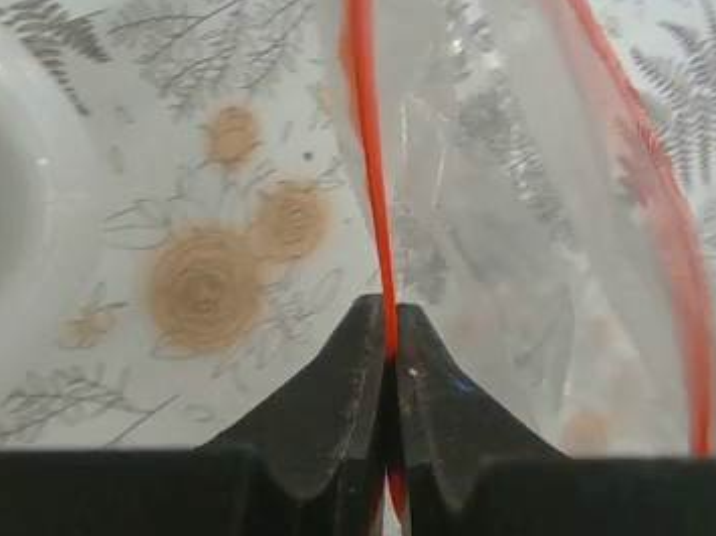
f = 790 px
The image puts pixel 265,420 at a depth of 90 mm.
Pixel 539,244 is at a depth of 372 mm.
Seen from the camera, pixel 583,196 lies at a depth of 386 mm.
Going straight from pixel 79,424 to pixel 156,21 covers 136 mm.
